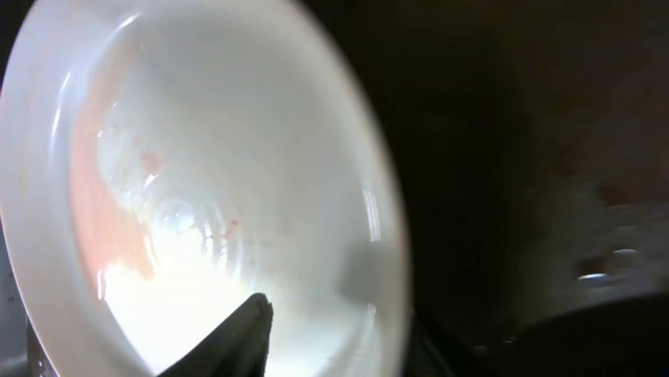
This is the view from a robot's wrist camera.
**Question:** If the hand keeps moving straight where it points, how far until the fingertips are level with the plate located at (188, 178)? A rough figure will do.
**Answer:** ~4 cm

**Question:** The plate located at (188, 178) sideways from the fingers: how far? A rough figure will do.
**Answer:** 5 cm to the left

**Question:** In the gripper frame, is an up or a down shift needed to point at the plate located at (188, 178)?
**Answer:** up

